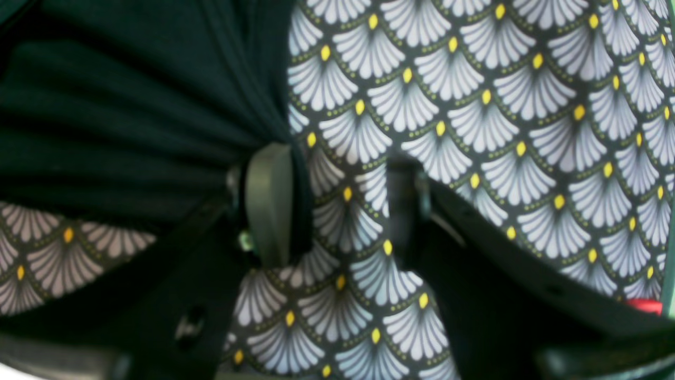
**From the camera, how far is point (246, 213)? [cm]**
About 8.4 centimetres

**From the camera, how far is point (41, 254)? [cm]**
About 12.0 centimetres

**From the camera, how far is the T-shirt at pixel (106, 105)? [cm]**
About 11.2 centimetres

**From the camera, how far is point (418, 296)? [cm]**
About 13.3 centimetres

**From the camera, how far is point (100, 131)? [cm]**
About 11.2 centimetres

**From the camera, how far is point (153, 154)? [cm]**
About 11.4 centimetres

